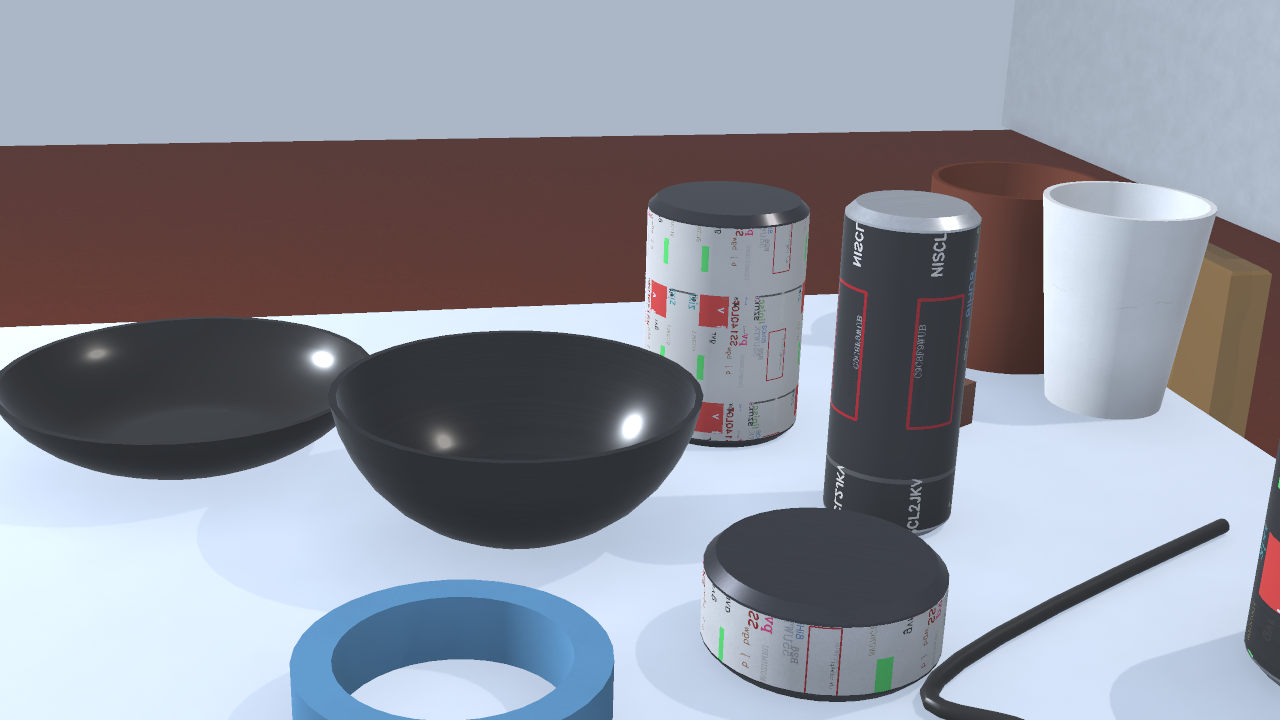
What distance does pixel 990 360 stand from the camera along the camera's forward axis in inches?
32.65

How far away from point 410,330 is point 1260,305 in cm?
134.3

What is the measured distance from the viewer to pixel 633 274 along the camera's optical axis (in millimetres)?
3762

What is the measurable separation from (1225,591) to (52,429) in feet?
1.622

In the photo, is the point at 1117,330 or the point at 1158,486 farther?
the point at 1117,330

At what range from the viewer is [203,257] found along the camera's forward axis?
379.0 centimetres

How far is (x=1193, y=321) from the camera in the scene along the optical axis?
1946 millimetres

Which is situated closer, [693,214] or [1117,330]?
[693,214]

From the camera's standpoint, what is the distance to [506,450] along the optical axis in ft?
2.257

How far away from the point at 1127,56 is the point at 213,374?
4572 mm

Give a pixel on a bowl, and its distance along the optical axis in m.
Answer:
(515, 420), 0.695 m

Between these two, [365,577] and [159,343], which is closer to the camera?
[365,577]

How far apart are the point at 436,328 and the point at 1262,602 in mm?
478

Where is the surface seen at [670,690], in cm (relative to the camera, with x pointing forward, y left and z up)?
(52.4, -1.0, -11.0)

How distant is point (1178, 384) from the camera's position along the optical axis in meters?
1.986

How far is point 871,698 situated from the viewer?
0.521 metres

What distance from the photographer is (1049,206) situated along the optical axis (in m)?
0.759

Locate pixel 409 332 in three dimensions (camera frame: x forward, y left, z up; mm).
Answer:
(865, 127, 15)
